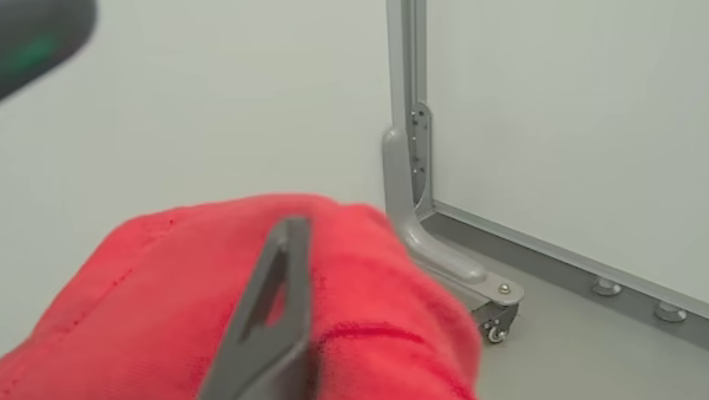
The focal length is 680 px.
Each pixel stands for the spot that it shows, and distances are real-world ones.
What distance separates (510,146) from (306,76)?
1.043ft

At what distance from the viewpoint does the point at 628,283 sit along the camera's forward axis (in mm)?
891

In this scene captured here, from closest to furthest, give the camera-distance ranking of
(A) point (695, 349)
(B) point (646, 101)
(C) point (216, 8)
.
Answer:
1. (C) point (216, 8)
2. (B) point (646, 101)
3. (A) point (695, 349)

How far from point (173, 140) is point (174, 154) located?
1.6cm

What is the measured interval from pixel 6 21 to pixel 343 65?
2.466 feet

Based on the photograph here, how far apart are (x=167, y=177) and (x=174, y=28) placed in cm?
15.2

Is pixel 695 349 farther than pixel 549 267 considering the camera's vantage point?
No

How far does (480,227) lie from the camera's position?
103.0cm

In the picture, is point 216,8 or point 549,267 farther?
point 549,267

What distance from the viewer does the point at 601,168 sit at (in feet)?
2.808

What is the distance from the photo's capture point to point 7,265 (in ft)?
1.956

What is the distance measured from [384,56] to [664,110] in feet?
1.064

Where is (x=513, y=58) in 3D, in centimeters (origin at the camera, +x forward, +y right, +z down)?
(88.1, 20.1, -18.0)

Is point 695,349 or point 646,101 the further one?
point 695,349

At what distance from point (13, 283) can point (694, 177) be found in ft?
2.361

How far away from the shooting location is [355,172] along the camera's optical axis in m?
0.888

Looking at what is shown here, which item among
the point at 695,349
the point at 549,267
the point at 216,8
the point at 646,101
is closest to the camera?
the point at 216,8

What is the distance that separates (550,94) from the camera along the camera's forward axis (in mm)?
864

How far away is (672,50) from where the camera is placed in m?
0.743

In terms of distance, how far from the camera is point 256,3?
2.285 feet

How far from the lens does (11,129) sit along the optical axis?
0.559 m

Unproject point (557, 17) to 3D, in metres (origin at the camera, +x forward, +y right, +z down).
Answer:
(0.816, 0.238, -0.215)

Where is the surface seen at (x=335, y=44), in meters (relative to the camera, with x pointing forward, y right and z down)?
(0.792, -0.023, -0.181)
